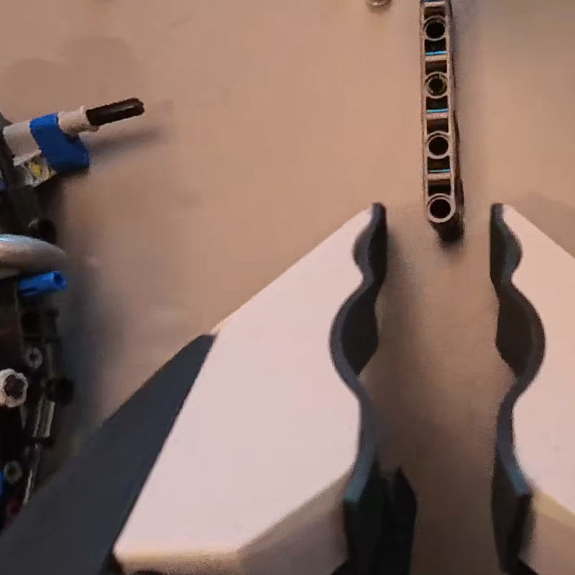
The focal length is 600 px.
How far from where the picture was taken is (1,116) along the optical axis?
0.628 ft

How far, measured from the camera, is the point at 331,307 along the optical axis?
101mm

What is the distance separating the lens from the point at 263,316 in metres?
0.102

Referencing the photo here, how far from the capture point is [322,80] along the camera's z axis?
17.2 cm

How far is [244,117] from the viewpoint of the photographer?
178mm
